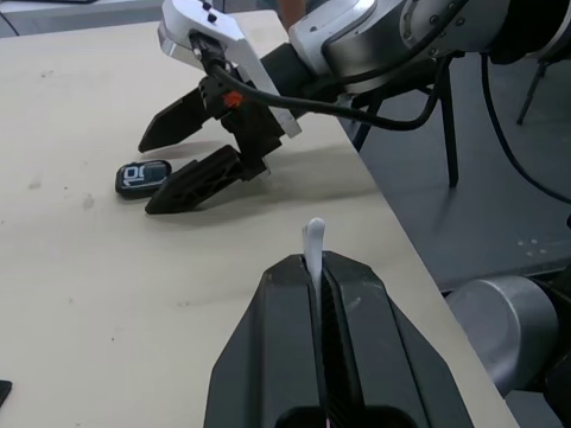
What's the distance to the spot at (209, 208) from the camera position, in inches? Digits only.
12.6
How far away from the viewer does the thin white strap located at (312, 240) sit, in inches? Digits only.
3.6
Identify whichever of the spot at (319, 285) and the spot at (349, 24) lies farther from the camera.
spot at (349, 24)
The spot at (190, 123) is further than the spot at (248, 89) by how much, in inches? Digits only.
4.3
